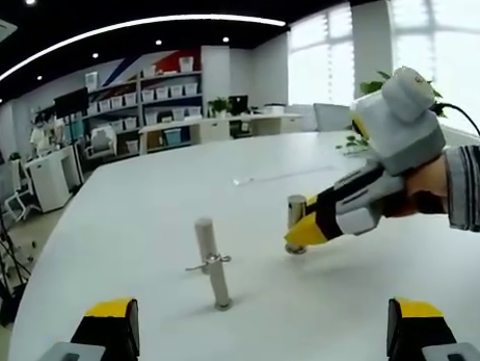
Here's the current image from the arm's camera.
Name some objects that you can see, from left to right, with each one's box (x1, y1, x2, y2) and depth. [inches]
white office chair: [85, 126, 116, 159]; 139.3 in
white storage bin: [124, 93, 137, 106]; 155.2 in
white storage bin: [125, 118, 138, 131]; 163.5 in
white storage bin: [156, 86, 168, 100]; 164.2 in
white storage bin: [179, 57, 194, 73]; 165.2 in
white storage bin: [184, 83, 198, 96]; 175.0 in
white storage bin: [187, 106, 202, 118]; 182.2 in
green potted plant: [208, 98, 231, 119]; 122.7 in
black monitor: [229, 96, 248, 115]; 139.4 in
white office chair: [314, 103, 352, 131]; 54.3 in

